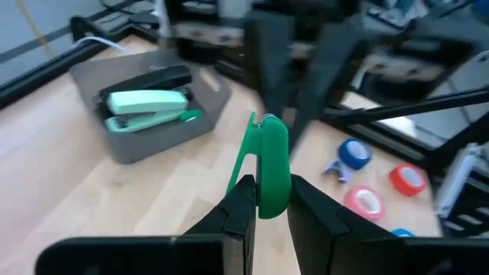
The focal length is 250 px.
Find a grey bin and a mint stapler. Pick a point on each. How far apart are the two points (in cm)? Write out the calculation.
Grey bin: pixel (97, 73), depth ≈ 35.0 cm
Mint stapler: pixel (145, 108), depth ≈ 36.1 cm
Gap in the image plane ≈ 8.1 cm
Depth gap = 36.1 - 35.0 = 1.1 cm
Distance = √(gap in the image plane² + depth gap²) = √(8.1² + 1.1²) = 8.2 cm
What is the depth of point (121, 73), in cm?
37.4
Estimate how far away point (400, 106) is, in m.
0.470
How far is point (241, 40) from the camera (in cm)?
15.4
